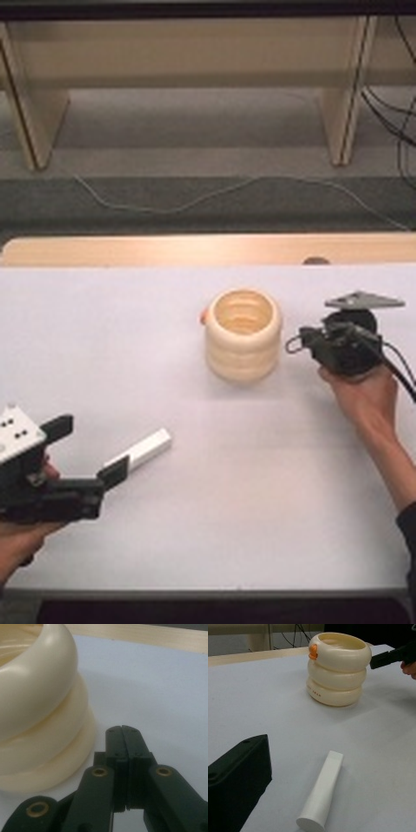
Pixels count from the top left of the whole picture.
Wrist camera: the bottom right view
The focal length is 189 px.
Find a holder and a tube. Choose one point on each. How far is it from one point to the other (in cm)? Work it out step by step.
Holder: pixel (338, 666), depth ~ 28.0 cm
Tube: pixel (324, 790), depth ~ 19.2 cm
Gap across the image ~ 15.6 cm
Depth gap = 28.0 - 19.2 = 8.8 cm
Total distance = sqrt(gap across the image**2 + depth gap**2) = sqrt(15.6**2 + 8.8**2) = 17.9 cm
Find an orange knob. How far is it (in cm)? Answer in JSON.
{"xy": [313, 652], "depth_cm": 28.2}
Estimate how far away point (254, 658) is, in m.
0.47
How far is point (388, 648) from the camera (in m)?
0.63
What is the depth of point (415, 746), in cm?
29.5
